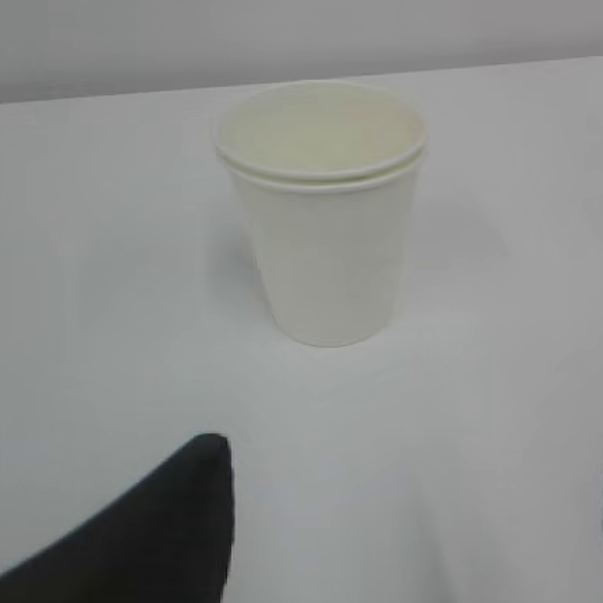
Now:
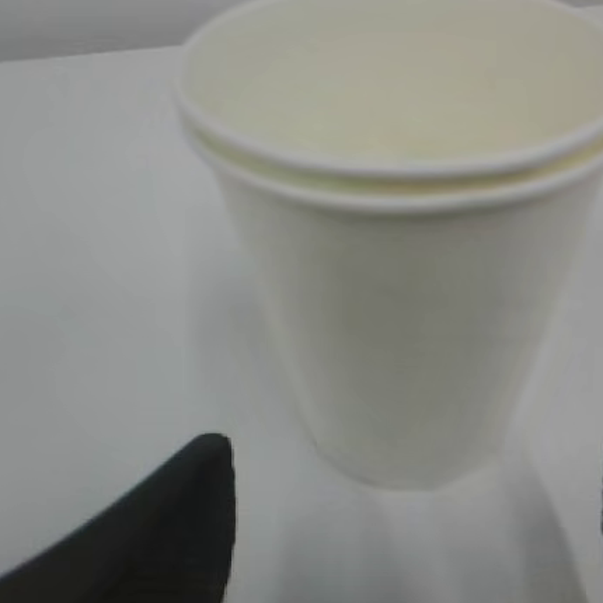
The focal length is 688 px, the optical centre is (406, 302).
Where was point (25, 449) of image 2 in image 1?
[116, 322]
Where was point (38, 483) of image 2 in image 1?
[125, 337]
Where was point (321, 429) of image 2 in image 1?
[280, 311]
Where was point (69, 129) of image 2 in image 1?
[122, 142]
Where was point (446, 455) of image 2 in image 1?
[347, 326]
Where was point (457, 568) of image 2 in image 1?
[348, 377]
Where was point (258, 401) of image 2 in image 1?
[246, 302]
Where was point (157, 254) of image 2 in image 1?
[185, 222]
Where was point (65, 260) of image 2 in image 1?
[128, 224]
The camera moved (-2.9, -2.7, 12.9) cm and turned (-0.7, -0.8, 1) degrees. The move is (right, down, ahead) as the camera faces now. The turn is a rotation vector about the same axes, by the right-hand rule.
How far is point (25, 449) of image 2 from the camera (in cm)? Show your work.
Match in image 1: (116, 322)
Lens distortion: small
Without the rotation = (116, 322) rotated by (0.7, 0.8, -1) degrees = (128, 318)
Parallax in y = 318 − 449 = -131 px
Pixels from centre = 318 − 302 = 16 px
Depth = (focal length × move down − pixels from centre × move ahead) ÷ parallax = (688 × (-2.7) − 16 × 12.9) ÷ (-131) = (-1857.6 − 206.4) ÷ (-131) = -2064 ÷ (-131) = 15.8 cm
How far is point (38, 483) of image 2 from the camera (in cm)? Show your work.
Match in image 1: (125, 337)
Lens distortion: small
Without the rotation = (125, 337) rotated by (0.7, 0.8, -1) degrees = (137, 333)
Parallax in y = 333 − 483 = -150 px
Pixels from centre = 333 − 302 = 31 px
Depth = (focal length × move down − pixels from centre × move ahead) ÷ parallax = (688 × (-2.7) − 31 × 12.9) ÷ (-150) = (-1857.6 − 399.9) ÷ (-150) = -2257.5 ÷ (-150) = 15.1 cm
